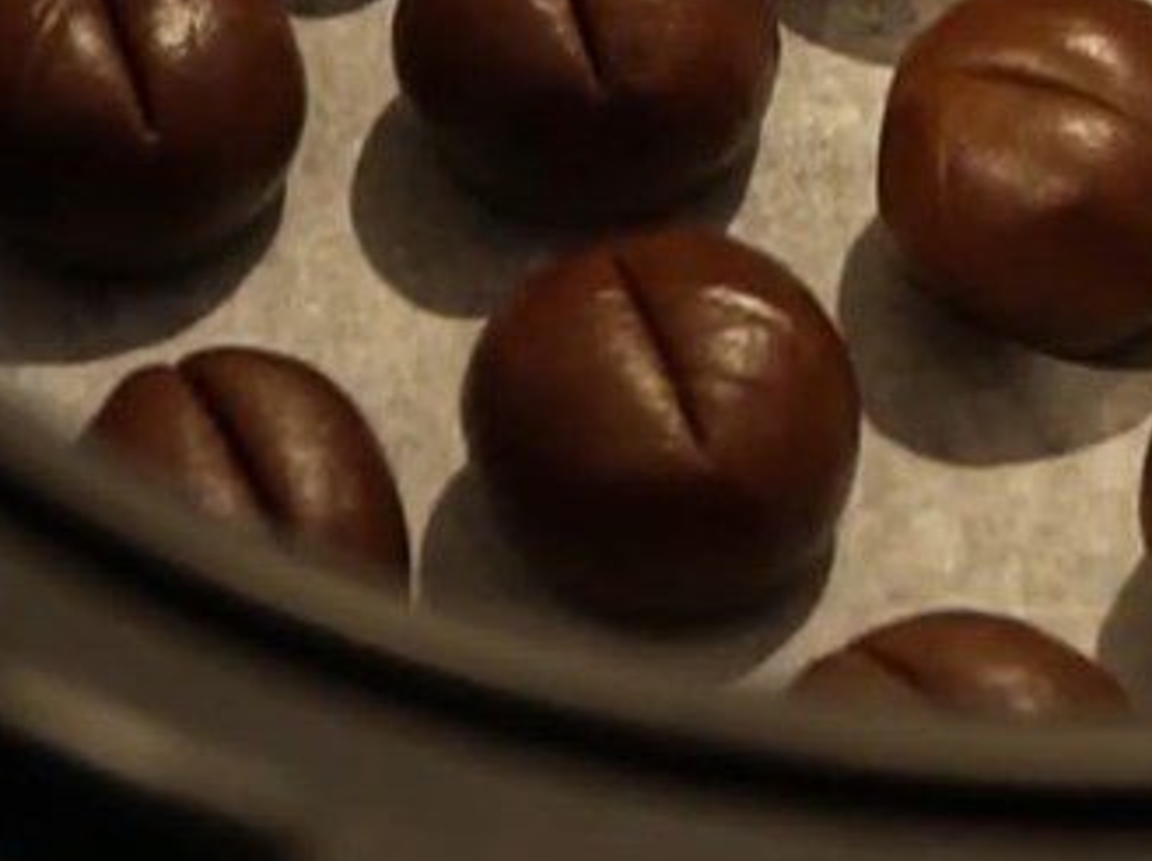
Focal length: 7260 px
[INFO] the coffee bean shaped dough ball near (667, 425) depth from viewpoint: 45.9 cm
[INFO] distance between point (978, 271) and the coffee bean shaped dough ball near (667, 425): 2.6 cm
[INFO] point (978, 271) distance from lens: 47.5 cm
[INFO] Distance (point (1020, 253), point (565, 187)): 3.3 cm
[INFO] estimated depth of point (565, 187): 48.6 cm
